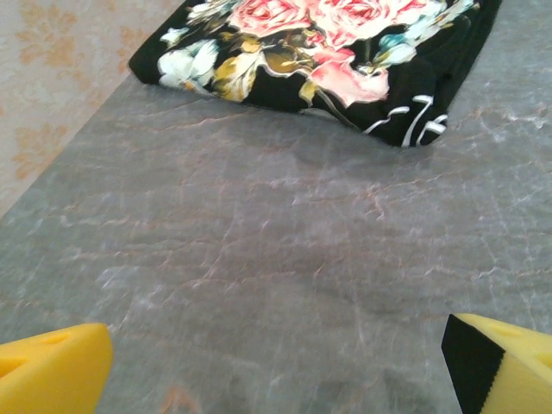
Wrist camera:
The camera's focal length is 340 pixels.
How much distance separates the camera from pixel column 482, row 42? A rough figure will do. 23 cm
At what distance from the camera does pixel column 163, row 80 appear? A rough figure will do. 25 cm
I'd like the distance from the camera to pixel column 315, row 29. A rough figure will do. 22 cm
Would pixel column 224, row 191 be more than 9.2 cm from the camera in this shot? Yes
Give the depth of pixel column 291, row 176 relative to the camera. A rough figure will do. 21 cm
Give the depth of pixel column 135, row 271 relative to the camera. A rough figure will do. 19 cm
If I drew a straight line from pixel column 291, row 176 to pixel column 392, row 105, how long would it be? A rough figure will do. 7 cm
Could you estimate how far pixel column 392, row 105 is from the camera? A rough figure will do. 18 cm
